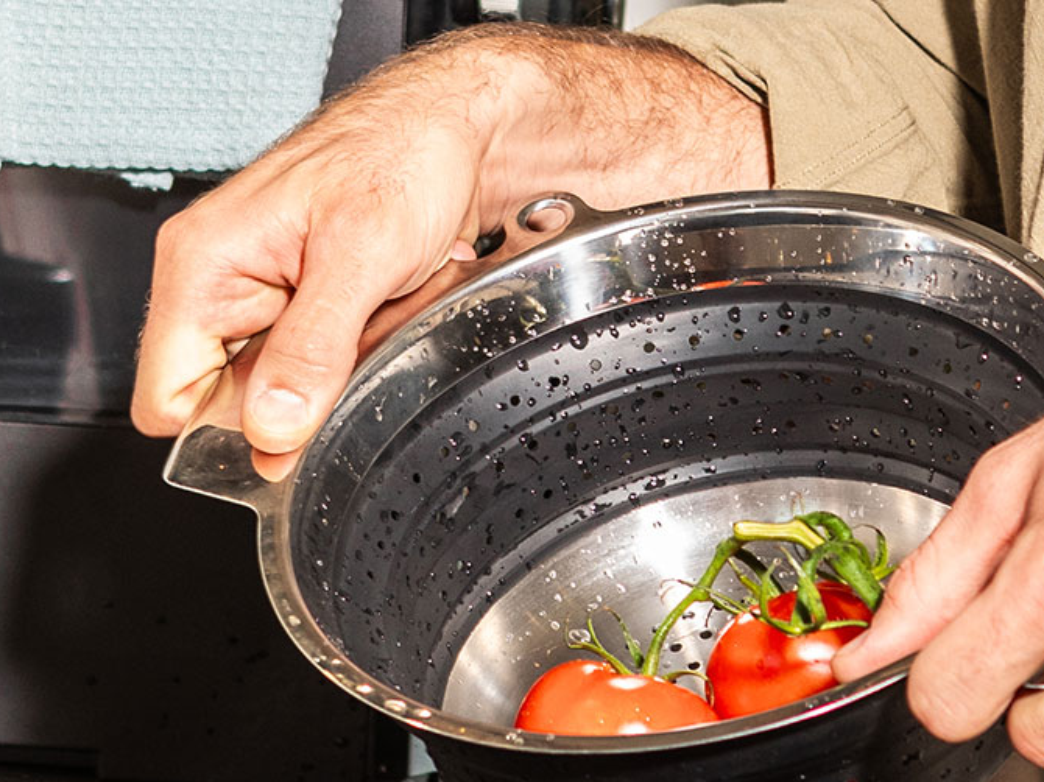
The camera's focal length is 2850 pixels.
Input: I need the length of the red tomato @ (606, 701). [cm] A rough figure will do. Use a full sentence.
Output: The estimate for the length of the red tomato @ (606, 701) is 5cm.
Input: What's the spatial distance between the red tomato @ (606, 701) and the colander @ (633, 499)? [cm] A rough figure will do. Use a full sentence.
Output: In the real scene, the red tomato @ (606, 701) and the colander @ (633, 499) are separated by 9cm, point to point.
